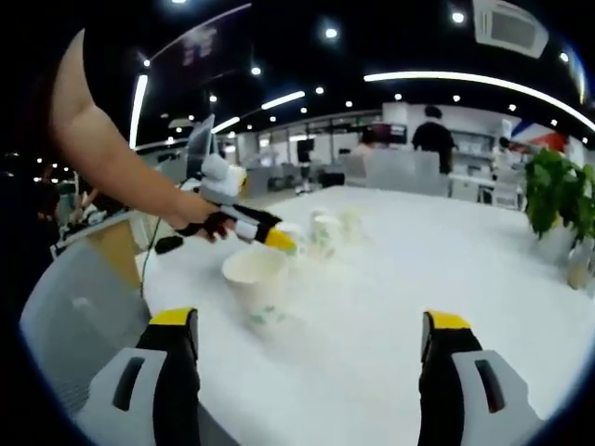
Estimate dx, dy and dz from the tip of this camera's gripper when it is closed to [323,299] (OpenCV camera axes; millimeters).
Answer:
(13, 53, 148)

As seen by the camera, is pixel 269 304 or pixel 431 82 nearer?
pixel 269 304

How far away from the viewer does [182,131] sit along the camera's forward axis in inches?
181.69

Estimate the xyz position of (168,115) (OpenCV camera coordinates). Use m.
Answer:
(-3.435, -2.749, 3.422)

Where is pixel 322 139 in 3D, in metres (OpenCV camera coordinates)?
(0.432, -2.437, 5.190)

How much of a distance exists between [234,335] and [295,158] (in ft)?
17.690

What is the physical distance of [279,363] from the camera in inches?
6.80

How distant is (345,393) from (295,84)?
4.747 metres

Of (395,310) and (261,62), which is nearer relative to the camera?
(395,310)

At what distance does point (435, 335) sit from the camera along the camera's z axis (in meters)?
0.067

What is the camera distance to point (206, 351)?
0.180 m

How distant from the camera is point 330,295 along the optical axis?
0.934 feet

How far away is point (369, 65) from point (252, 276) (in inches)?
159.71

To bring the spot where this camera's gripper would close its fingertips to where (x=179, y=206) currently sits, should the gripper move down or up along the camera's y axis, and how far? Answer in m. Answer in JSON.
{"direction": "up", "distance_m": 0.086}

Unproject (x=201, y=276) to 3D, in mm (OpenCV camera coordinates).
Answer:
(-210, 100, 344)

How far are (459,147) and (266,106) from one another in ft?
15.985

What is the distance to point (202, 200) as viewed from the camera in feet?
0.918

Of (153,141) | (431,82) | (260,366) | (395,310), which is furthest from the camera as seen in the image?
(153,141)

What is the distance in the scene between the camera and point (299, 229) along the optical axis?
1.137 feet

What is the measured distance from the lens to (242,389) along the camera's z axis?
5.40 inches

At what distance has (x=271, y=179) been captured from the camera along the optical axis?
17.147 ft

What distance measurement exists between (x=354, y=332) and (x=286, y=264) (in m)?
0.119

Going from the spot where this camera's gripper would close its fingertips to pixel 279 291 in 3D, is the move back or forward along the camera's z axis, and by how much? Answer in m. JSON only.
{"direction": "forward", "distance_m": 0.066}

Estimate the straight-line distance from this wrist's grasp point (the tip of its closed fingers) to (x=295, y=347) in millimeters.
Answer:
110

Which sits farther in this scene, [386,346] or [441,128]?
[441,128]

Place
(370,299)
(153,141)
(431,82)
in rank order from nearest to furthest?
(370,299) < (431,82) < (153,141)

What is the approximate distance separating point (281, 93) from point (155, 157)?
410.7 cm
